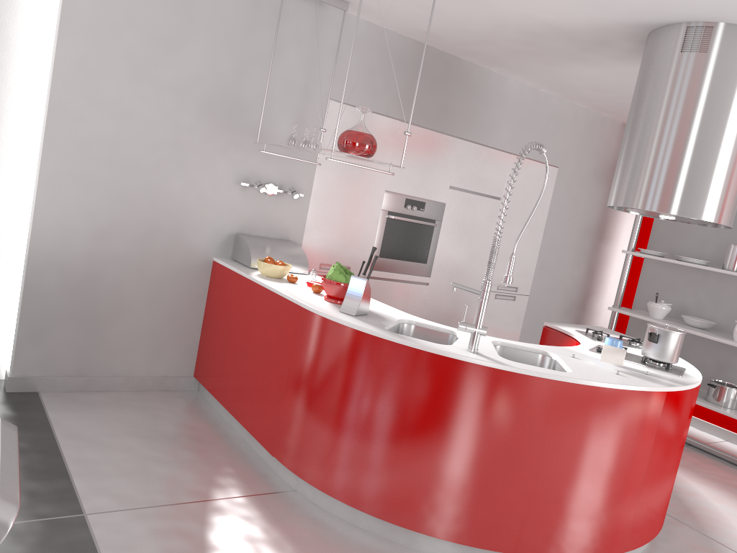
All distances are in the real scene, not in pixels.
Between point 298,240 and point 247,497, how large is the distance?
6.31 ft

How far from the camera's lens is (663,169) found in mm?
3236

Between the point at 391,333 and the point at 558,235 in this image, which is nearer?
the point at 391,333

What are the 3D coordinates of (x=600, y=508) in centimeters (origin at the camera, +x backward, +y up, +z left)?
(-275, -100, -100)

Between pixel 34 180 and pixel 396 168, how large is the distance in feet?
7.75

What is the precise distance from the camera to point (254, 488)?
3.00 metres

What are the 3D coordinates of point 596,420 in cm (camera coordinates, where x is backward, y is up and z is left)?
(-265, -60, -95)

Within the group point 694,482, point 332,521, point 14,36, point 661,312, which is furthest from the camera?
point 661,312

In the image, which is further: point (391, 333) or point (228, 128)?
point (228, 128)

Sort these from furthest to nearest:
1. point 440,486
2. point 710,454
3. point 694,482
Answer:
1. point 710,454
2. point 694,482
3. point 440,486

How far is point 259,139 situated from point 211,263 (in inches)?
33.1

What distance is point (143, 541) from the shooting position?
2413mm

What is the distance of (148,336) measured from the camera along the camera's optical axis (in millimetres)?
3921

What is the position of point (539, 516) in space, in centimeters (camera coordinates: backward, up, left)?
(-267, -100, -71)

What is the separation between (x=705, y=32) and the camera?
3.14 m

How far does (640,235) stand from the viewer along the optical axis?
637 cm

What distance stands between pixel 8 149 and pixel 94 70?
643mm

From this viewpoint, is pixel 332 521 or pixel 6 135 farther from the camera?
pixel 6 135

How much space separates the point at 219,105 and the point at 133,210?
814 mm

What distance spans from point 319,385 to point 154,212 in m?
1.62

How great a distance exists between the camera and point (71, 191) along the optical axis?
11.5 feet

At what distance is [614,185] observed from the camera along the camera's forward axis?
3514 millimetres

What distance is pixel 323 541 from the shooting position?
2660 mm
